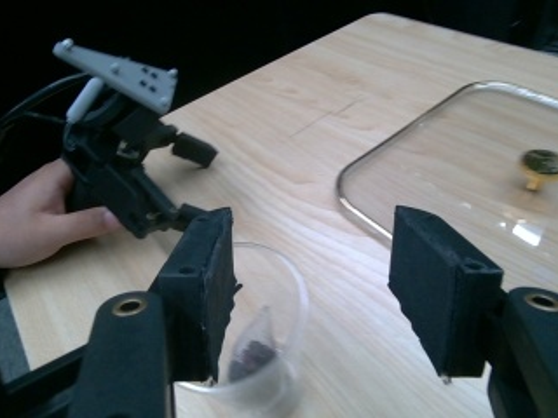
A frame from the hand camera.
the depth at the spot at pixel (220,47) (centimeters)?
The depth is 124.0 centimetres.

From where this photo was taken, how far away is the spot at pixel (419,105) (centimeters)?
Somewhere near 40.5 centimetres.

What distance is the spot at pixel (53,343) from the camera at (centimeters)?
The camera is 26.6 centimetres from the spot at pixel (53,343).

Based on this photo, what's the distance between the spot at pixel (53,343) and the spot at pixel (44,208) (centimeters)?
Close to 10.4 centimetres.

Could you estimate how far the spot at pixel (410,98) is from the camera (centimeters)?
Somewhere near 41.6 centimetres.

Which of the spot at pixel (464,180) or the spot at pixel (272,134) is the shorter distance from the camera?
The spot at pixel (464,180), I think.

